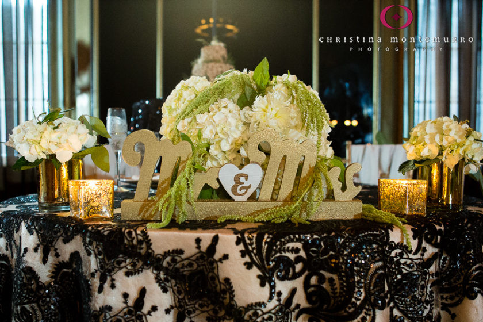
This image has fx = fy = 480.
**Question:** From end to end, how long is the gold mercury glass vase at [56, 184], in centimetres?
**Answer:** 10.0

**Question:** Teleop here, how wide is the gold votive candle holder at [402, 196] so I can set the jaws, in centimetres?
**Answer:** 7.7

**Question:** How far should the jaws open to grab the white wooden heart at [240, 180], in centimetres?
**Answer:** 6.5

